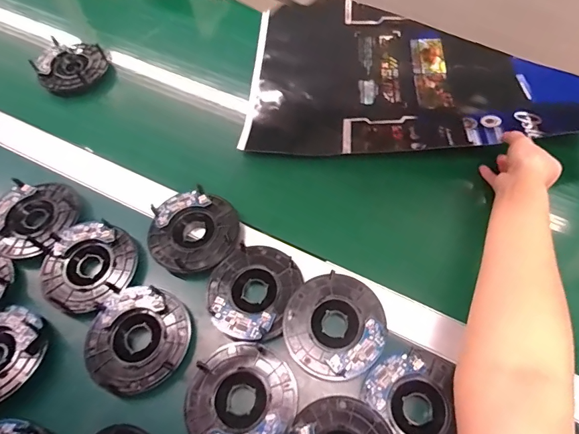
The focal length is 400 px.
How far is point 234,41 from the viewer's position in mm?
897

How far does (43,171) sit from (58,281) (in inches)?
9.07

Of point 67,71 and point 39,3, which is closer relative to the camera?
point 67,71

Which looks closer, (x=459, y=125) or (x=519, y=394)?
(x=519, y=394)

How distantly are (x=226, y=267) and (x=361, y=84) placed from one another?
33.7 cm

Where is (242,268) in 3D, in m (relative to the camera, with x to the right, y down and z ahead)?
(-0.051, 0.057, 0.437)

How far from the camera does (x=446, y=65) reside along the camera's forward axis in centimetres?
58.4

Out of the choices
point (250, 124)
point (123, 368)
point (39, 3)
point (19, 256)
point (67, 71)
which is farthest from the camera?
point (39, 3)

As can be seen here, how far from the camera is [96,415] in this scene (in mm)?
397

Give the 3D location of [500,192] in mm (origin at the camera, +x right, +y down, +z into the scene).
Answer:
(218, -25, 395)

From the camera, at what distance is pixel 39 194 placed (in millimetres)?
508

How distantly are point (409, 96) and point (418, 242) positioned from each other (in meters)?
0.205

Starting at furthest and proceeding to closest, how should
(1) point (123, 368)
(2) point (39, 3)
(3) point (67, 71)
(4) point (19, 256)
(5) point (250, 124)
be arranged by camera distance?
(2) point (39, 3) > (3) point (67, 71) > (5) point (250, 124) > (4) point (19, 256) > (1) point (123, 368)

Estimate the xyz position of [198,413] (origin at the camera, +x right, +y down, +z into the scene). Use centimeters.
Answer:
(-8.4, 18.3, 37.5)

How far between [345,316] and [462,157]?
0.260 meters

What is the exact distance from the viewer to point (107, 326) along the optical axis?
416mm

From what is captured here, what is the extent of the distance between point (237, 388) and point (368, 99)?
0.410 meters

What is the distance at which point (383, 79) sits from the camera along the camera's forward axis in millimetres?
581

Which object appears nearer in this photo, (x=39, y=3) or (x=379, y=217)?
(x=379, y=217)

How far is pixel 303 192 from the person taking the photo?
52.6 cm

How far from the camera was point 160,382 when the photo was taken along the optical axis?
39.8 cm

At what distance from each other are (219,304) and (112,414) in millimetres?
144

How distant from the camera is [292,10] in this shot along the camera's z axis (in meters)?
0.675
